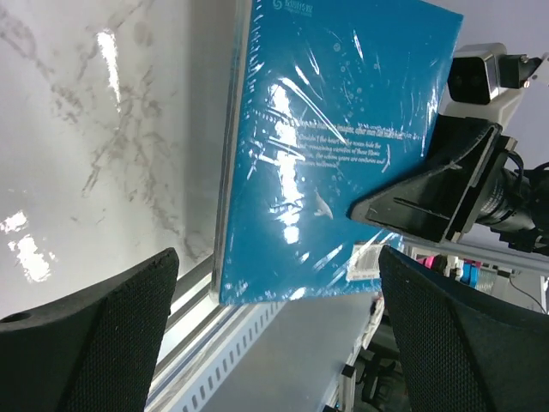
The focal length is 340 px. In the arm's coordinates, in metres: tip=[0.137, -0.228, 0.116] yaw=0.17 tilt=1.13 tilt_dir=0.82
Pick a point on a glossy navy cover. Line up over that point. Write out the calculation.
Glossy navy cover: pixel (338, 86)
Where the gripper would land: (119, 211)
Gap right in the image ≈ 0.077 m
Gap up in the image ≈ 0.071 m
Image right, in the arm's axes = (cos(yaw), sin(yaw)) = (cos(0.17), sin(0.17)) = (0.986, 0.169)
Image up, in the arm's axes = (-sin(yaw), cos(yaw)) = (-0.169, 0.986)
Move = gap right × image right + gap up × image up = 0.077 × (0.986, 0.169) + 0.071 × (-0.169, 0.986) = (0.064, 0.083) m
Goal = tip + move = (0.137, -0.228) + (0.064, 0.083) = (0.201, -0.145) m
Distance to move = √(0.064² + 0.083²) = 0.105 m
Lined up before the move (within 0.02 m)? 0.105 ≥ 0.02, so no
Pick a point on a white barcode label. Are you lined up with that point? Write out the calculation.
White barcode label: pixel (364, 257)
Where the gripper would land: (119, 211)
Gap right in the image ≈ 0.109 m
Gap up in the image ≈ -0.047 m
Image right, in the arm's axes = (cos(yaw), sin(yaw)) = (cos(0.17), sin(0.17)) = (0.986, 0.169)
Image up, in the arm's axes = (-sin(yaw), cos(yaw)) = (-0.169, 0.986)
Move = gap right × image right + gap up × image up = 0.109 × (0.986, 0.169) + (-0.047) × (-0.169, 0.986) = (0.115, -0.028) m
Goal = tip + move = (0.137, -0.228) + (0.115, -0.028) = (0.252, -0.256) m
Distance to move = √(0.115² + (-0.028)²) = 0.118 m
Lined up (within 0.02 m)? 0.118 ≥ 0.02, so no
